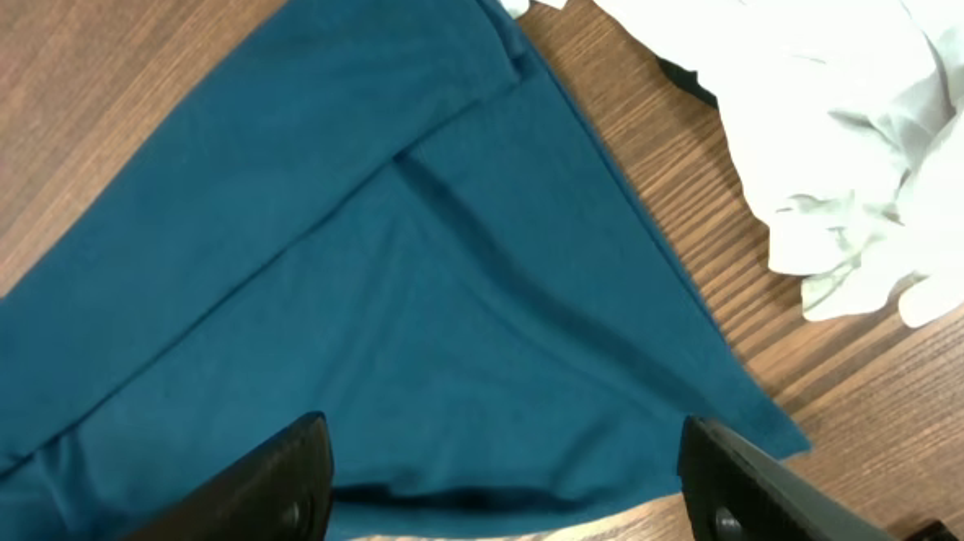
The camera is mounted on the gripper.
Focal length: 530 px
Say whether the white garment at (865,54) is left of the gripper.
no
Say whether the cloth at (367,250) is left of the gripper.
yes
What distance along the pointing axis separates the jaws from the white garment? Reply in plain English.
Moving straight along its axis, the tool tip reaches the level of the white garment after 16.8 cm.
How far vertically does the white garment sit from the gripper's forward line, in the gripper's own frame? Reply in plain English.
The TCP, moving up or down in the tool frame to center on the white garment, needs to go 5.3 cm up.
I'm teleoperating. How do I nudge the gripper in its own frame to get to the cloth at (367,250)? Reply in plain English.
Using the gripper's own axes, the move from the fingertips to the cloth at (367,250) is 9.2 cm left, 6.5 cm down and 21.9 cm forward.
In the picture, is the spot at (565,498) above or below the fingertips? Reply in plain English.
The spot at (565,498) appears below the fingertips in the picture.
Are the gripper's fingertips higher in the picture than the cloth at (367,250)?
No.
